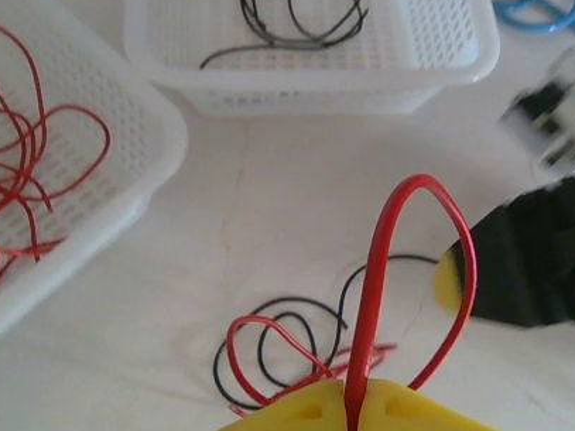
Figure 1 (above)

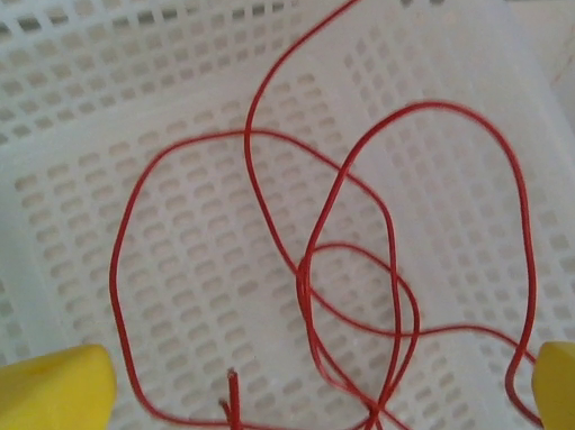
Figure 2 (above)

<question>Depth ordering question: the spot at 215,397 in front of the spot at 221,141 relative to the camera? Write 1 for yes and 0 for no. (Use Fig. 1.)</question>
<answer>1</answer>
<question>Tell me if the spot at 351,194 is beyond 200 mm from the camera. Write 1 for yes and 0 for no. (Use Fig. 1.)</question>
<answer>1</answer>
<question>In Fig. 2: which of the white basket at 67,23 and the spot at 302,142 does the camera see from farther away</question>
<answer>spot at 302,142</answer>
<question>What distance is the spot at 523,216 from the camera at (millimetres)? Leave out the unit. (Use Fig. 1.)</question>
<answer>249</answer>
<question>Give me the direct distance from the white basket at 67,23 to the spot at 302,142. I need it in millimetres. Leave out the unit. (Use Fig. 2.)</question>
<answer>122</answer>
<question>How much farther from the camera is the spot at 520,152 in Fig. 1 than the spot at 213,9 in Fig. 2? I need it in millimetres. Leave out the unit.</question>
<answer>270</answer>
